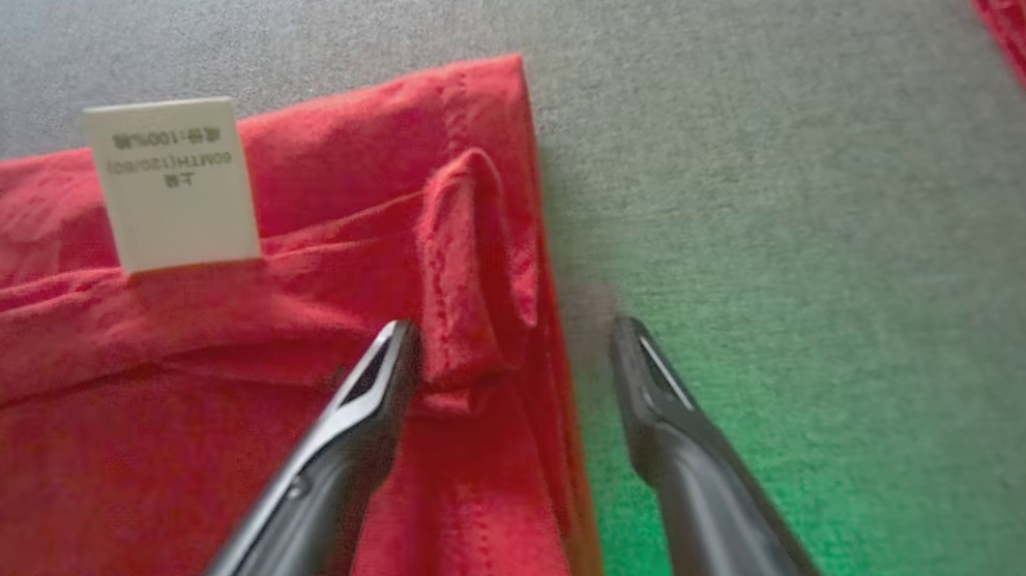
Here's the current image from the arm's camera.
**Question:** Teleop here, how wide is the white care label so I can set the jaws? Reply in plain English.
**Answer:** Around 2.8cm, I'd say.

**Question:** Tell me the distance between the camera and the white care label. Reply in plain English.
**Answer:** Roughly 10.1cm.

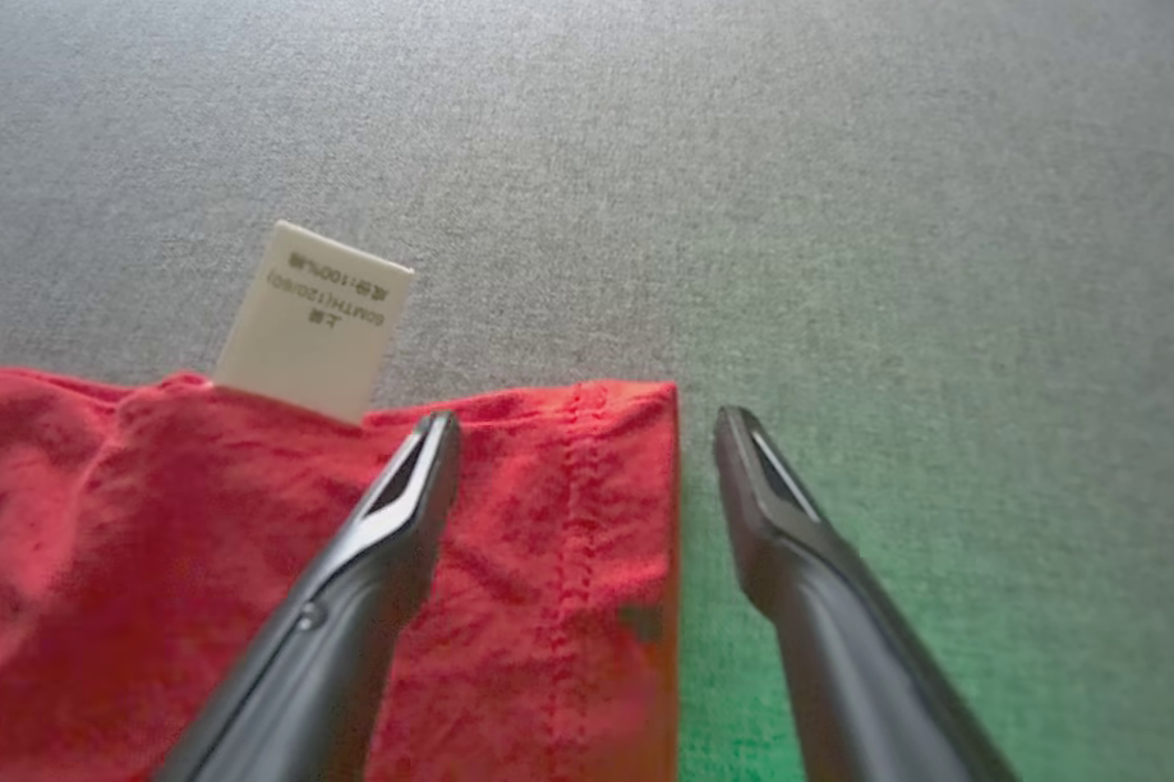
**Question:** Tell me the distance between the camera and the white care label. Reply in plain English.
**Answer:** Roughly 12.1cm.

